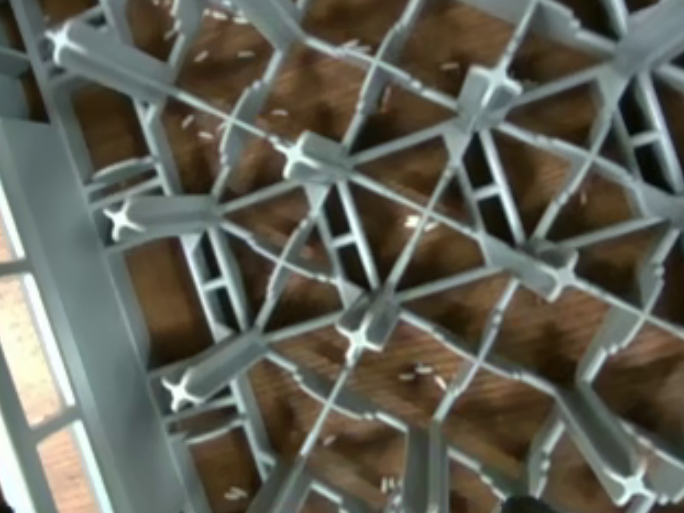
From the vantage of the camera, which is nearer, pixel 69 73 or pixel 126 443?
pixel 126 443

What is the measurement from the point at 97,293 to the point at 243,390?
2.65 inches

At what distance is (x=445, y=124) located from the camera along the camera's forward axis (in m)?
0.256

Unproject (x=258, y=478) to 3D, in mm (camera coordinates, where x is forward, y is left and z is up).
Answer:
(288, 35, -91)

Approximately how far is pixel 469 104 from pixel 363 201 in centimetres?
5.5

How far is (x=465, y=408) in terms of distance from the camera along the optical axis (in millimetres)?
278

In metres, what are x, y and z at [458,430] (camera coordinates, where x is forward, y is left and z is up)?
(0.279, -0.043, -0.066)

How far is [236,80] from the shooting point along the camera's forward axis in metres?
0.276

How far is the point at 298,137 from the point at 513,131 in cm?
7.8

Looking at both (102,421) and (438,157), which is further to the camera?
(438,157)

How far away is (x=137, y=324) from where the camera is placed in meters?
0.283

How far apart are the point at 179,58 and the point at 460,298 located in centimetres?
13.9

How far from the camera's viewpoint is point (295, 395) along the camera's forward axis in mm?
284

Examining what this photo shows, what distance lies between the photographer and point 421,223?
0.800 ft

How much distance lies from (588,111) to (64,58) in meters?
0.173

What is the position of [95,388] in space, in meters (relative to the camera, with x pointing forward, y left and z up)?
(0.243, 0.087, -0.047)

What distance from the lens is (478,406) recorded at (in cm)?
27.8

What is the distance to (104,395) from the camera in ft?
0.807

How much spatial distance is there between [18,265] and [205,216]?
0.067 metres

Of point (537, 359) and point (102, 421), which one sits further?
point (537, 359)

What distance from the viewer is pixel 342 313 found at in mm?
261
